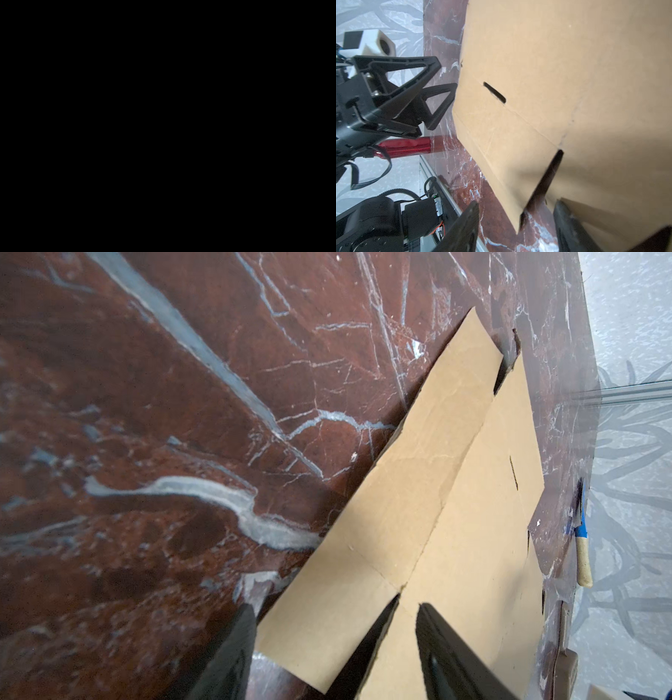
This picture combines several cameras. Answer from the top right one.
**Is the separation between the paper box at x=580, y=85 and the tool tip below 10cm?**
Yes

